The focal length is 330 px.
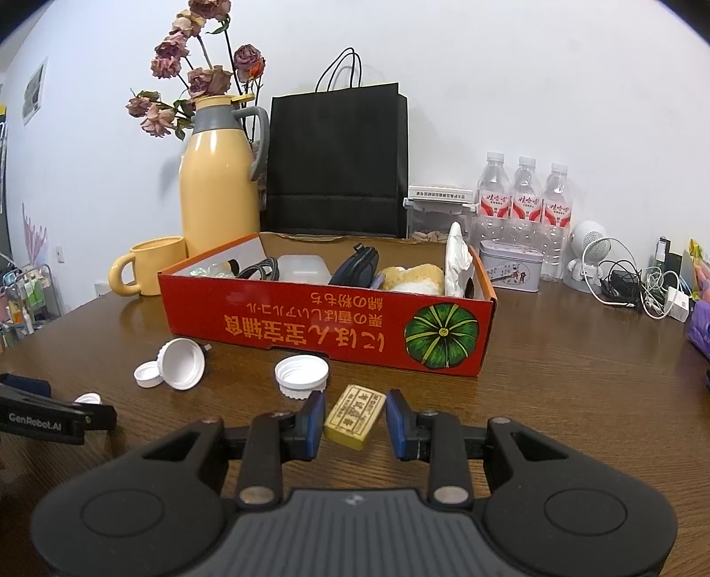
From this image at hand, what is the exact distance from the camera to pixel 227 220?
0.481 metres

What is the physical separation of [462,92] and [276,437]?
2.194ft

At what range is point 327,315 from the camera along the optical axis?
273mm

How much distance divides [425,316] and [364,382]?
2.83 inches

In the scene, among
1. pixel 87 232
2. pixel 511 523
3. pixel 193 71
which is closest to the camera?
pixel 511 523

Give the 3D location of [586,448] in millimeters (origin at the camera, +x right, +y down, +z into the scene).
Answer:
(165, 91, 180)

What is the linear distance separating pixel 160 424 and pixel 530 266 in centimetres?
52.8

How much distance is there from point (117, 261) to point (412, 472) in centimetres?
48.6

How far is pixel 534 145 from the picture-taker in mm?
500

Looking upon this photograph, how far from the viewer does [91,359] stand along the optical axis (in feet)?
0.897

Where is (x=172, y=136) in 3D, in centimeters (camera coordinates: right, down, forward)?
(-51.1, -51.3, 71.3)

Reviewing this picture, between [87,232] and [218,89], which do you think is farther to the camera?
[87,232]

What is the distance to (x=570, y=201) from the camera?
0.482 metres

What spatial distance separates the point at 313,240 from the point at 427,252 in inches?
6.66

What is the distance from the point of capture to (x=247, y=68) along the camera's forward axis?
0.421 metres

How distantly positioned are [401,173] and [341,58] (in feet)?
1.055

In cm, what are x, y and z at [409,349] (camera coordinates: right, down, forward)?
(4.4, 2.4, 26.9)

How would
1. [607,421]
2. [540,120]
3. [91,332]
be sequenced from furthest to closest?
[540,120] → [91,332] → [607,421]

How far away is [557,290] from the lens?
0.505 metres

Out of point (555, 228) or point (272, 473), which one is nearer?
point (272, 473)

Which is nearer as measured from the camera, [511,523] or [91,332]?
[511,523]

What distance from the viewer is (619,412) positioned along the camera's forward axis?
8.21 inches

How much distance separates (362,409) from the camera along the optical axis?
0.140 m
